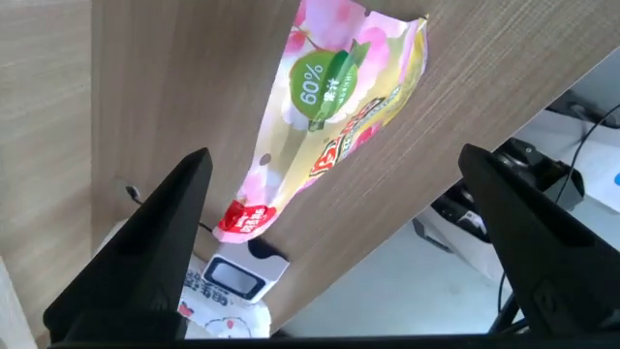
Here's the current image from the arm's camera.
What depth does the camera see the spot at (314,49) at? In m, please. Maybe 0.139 meters.
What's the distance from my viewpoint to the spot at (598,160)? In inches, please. The depth is 29.1 inches.
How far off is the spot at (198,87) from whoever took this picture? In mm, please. Maybe 414 millimeters.
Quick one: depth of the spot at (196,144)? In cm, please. Around 46.6 centimeters.
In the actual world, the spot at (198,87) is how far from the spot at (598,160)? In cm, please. It's about 89.0 centimeters.
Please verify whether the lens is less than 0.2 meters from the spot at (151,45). No
